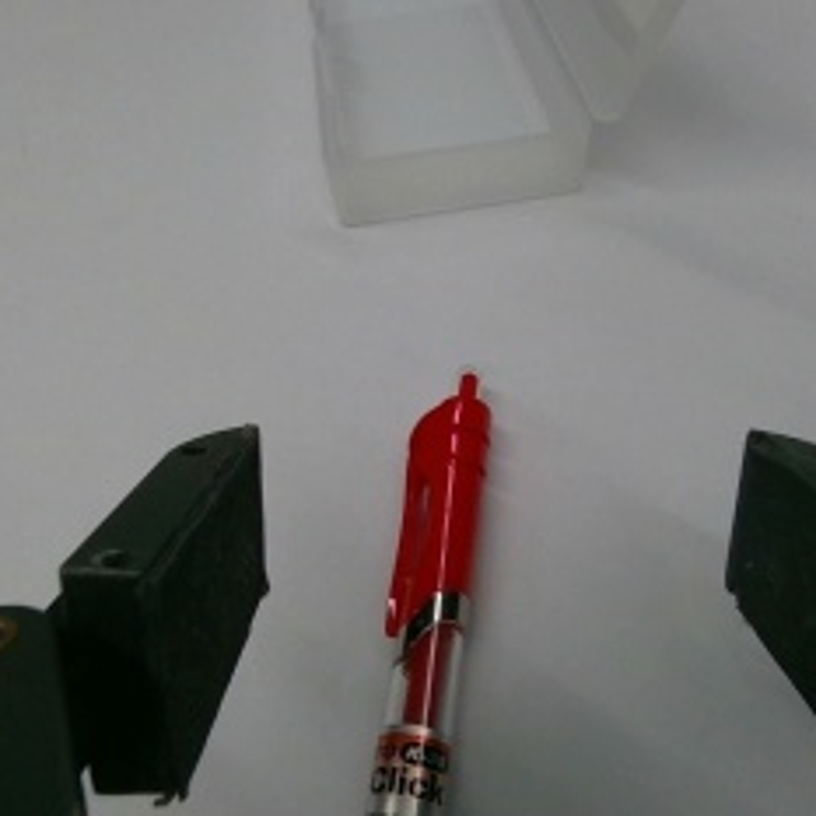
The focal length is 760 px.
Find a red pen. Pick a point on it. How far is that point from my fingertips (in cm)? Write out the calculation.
Where the fingertips would meet: pixel (482, 464), depth ~ 11.2 cm
Red pen: pixel (411, 796), depth ~ 11.4 cm
Ahead = object depth - fingertip depth = 11.4 - 11.2 = 0.2 cm
Right of the fingertips ~ -1.0 cm
Down from the fingertips ~ 5.0 cm
Distance = sqrt(ahead**2 + right**2 + down**2) = sqrt(0.2**2 + (-1.0)**2 + 5.0**2) = 5.1 cm
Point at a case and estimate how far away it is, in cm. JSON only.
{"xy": [467, 85], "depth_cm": 25.2}
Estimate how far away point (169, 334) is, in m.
0.192
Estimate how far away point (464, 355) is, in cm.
17.8
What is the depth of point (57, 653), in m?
0.064
